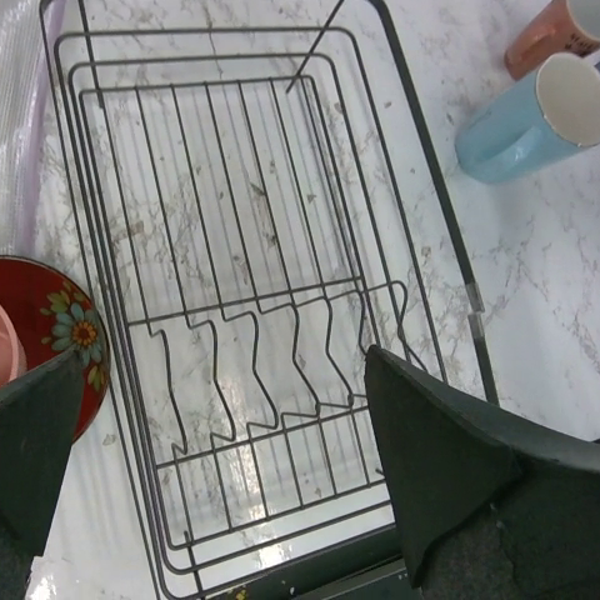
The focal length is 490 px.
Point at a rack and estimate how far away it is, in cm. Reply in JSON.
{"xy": [239, 180], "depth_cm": 43.7}
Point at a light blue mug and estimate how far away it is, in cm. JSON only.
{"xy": [555, 113], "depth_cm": 39.8}
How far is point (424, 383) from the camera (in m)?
0.11
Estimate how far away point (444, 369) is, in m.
0.46
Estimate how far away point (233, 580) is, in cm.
38.7
